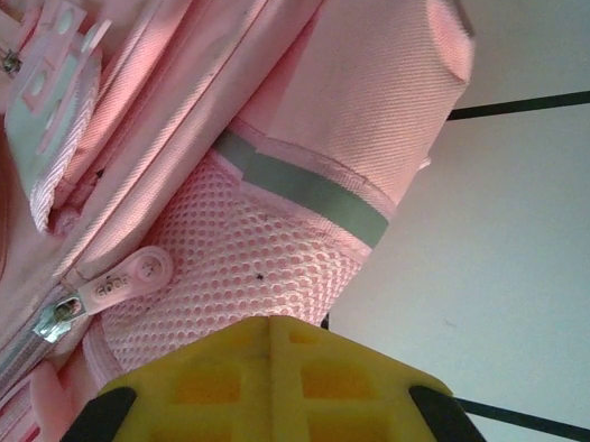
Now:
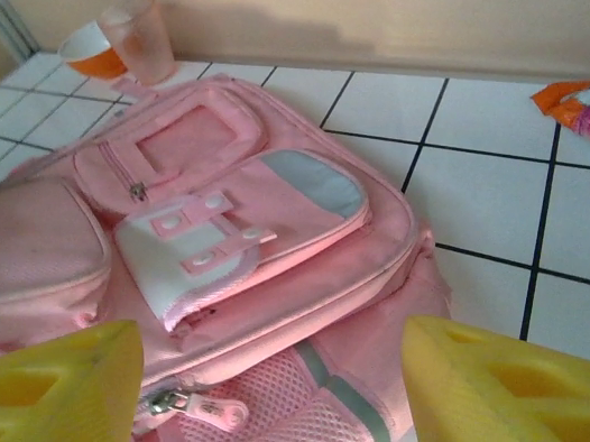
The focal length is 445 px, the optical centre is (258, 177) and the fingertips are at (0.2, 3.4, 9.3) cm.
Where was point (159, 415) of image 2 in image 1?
[64, 336]
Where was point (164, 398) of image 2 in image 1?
[54, 315]
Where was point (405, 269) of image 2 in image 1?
out of view
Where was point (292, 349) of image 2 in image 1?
[212, 154]
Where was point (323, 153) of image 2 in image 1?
out of view
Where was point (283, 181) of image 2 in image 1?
out of view
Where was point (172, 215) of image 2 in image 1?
[38, 73]
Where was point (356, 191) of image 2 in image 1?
out of view
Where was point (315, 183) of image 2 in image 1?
out of view
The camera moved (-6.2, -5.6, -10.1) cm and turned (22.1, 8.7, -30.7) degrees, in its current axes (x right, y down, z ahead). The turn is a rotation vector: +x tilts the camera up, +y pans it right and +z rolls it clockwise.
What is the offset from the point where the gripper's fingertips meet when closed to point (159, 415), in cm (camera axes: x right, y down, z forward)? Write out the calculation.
In image 1: (64, 336)
Lens distortion: small
Without the rotation = (64, 336) rotated by (-22.1, -8.7, 30.7) degrees = (-199, 395)
Shift in x = -199 - 159 = -358 px
Pixels from centre = -199 - 258 = -457 px
Depth = (focal length · move right - pixels from centre · move ahead) / shift = (445 · (-6.2) - (-457) · (-10.1)) / (-358) = (-2759 - 4615.7) / (-358) = -7374.7 / (-358) = 20.6 cm
Right of the camera ≈ -4.6 cm
Down from the camera ≈ 11.2 cm
From the fingertips = (right, down, depth) - fingertips = (-4.6, 11.2, 20.6) - (0.2, 3.4, 9.3) = (-4.8, 7.8, 11.3) cm
Between the fingers? no
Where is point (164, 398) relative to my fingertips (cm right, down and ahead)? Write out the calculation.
In image 1: (54, 315)
Lens distortion: small
Without the rotation = (54, 315) rotated by (-22.1, -8.7, 30.7) degrees = (-187, 362)
Shift in x = -187 - 164 = -351 px
Pixels from centre = -187 - 258 = -445 px
Depth = (focal length · move right - pixels from centre · move ahead) / shift = (445 · (-6.2) - (-445) · (-10.1)) / (-351) = (-2759 - 4494.5) / (-351) = -7253.5 / (-351) = 20.7 cm
Right of the camera = (x - centre x) · depth / focal length = (164 - 258) · 20.7 / 445 = -4.4 cm
Down from the camera = (y - centre y) · depth / focal length = (398 - 177) · 20.7 / 445 = 10.3 cm
From the fingertips = (right, down, depth) - fingertips = (-4.4, 10.3, 20.7) - (0.2, 3.4, 9.3) = (-4.6, 6.9, 11.4) cm
Between the fingers? no
